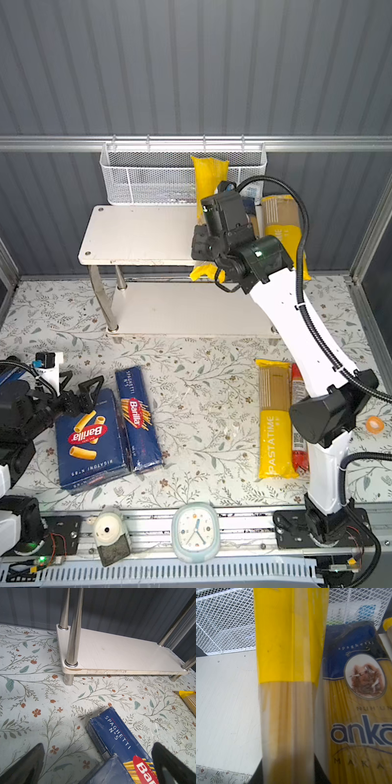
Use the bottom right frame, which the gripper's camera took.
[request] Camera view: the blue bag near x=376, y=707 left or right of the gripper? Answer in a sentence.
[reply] It's right for the blue bag near x=376, y=707.
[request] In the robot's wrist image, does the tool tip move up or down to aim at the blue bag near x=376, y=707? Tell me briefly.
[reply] Up, in the image.
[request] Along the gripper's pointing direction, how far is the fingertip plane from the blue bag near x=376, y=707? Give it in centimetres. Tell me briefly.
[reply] About 2.0 cm.
